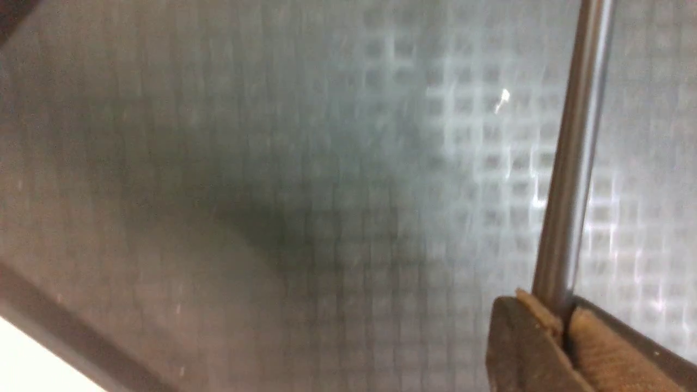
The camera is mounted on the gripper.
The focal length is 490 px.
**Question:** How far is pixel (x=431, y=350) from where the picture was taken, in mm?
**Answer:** Around 198 millimeters.

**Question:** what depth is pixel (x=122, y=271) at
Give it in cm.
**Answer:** Maybe 18.2 centimeters.

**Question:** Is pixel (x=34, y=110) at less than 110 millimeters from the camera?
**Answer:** No.

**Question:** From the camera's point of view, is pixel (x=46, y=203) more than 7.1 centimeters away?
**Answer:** Yes.

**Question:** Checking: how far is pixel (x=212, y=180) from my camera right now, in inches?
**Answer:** 7.1 inches from the camera.

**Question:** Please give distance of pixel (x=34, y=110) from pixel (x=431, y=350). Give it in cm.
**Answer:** Just about 17.1 centimeters.

